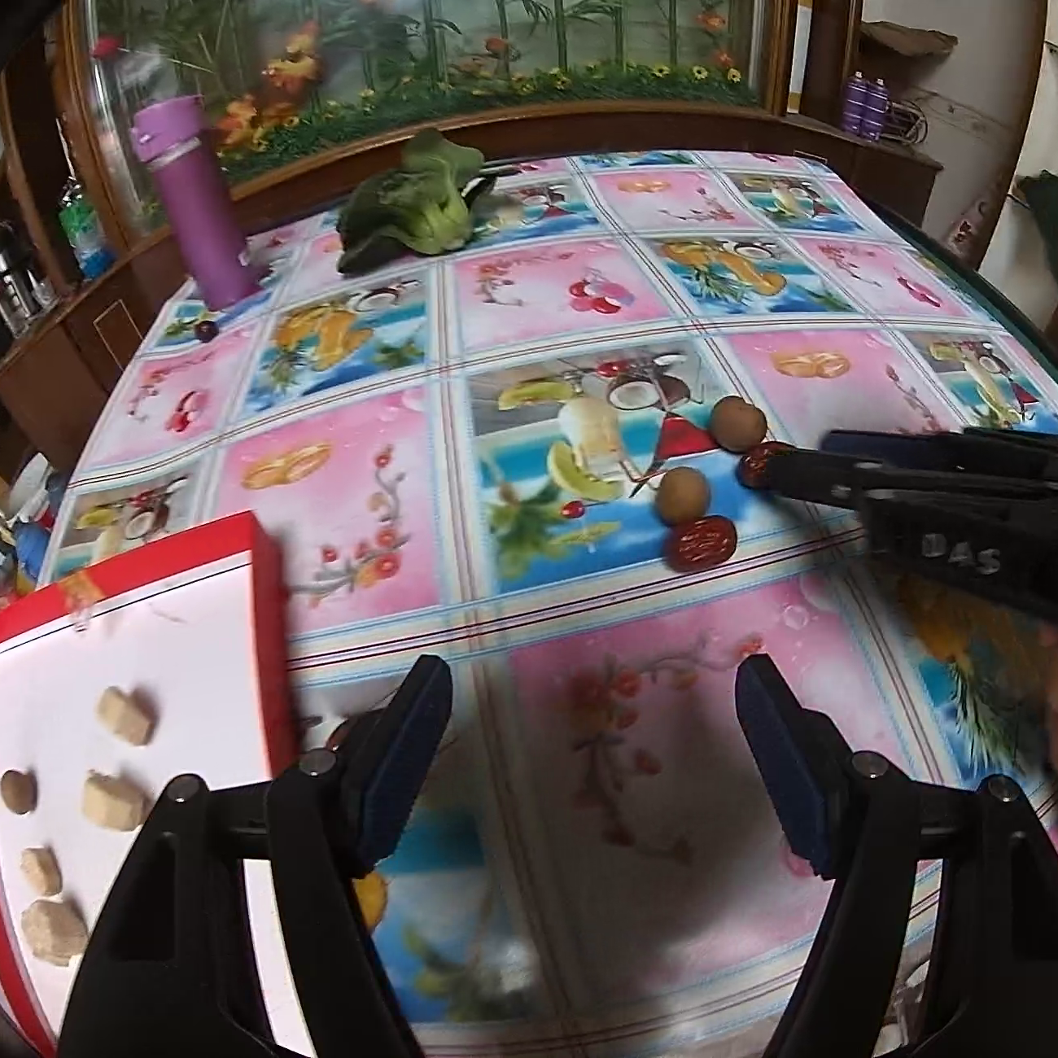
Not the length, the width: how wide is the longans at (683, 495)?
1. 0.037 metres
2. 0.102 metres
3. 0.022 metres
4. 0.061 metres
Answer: 3
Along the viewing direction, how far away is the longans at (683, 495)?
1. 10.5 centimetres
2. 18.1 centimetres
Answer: 2
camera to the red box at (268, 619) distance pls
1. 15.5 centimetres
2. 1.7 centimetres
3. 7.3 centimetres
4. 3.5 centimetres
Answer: 1
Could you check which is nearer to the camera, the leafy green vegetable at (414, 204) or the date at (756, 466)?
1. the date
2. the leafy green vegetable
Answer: 1
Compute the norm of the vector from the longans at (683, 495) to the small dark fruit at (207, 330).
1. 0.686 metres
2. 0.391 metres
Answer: 2
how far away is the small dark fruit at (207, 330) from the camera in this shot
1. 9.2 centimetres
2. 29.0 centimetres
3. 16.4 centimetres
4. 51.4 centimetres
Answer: 2
